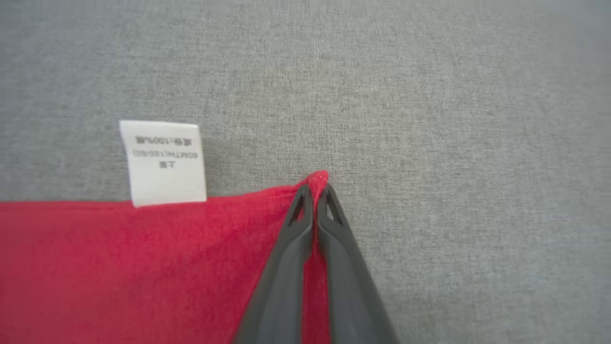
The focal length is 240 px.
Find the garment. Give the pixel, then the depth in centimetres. (143,268), 8 centimetres
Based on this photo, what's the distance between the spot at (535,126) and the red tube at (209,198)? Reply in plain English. I can't spot any red tube.
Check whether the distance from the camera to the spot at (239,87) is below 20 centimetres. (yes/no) yes
